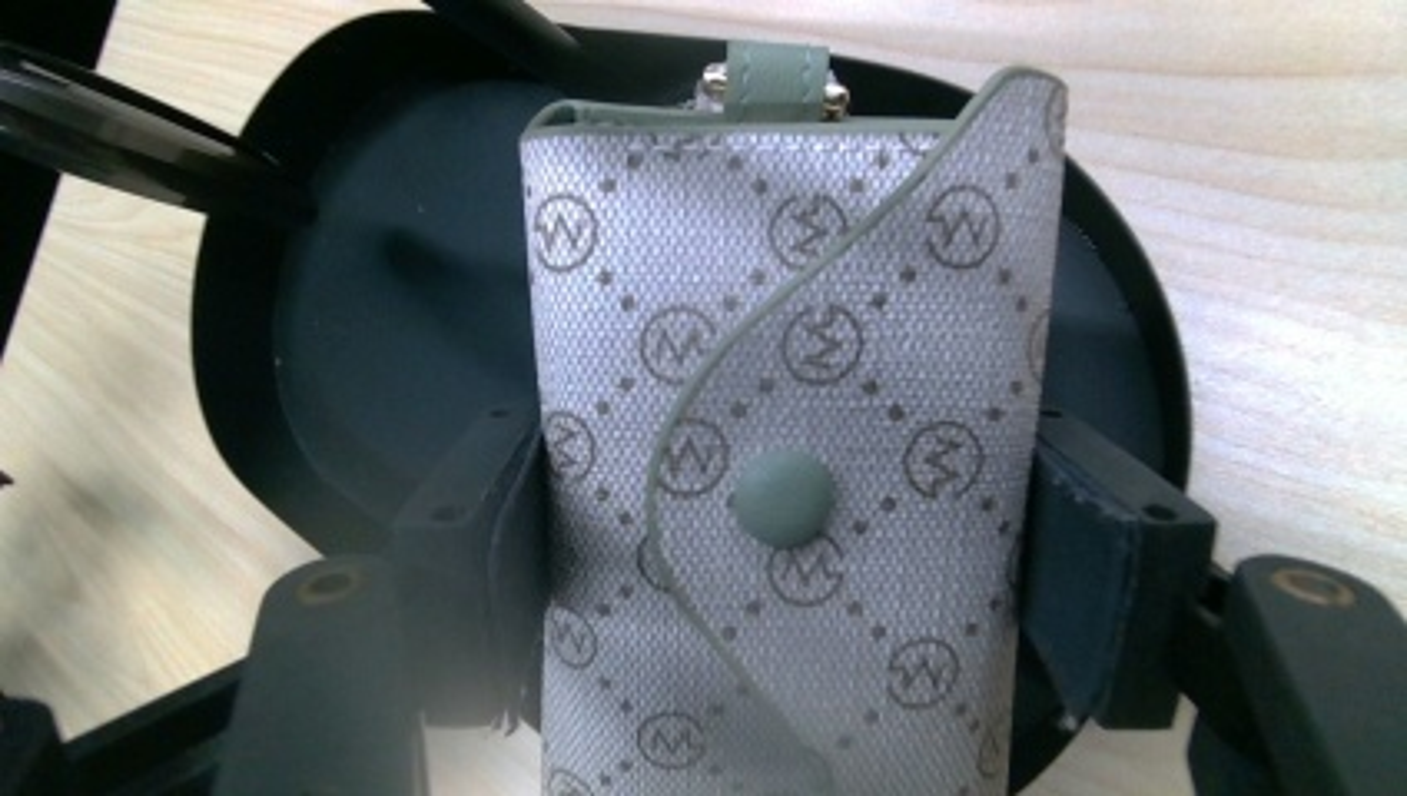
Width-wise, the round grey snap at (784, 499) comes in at 1 cm.
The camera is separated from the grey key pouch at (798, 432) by 8 cm.
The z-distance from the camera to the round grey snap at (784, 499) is 8 cm.
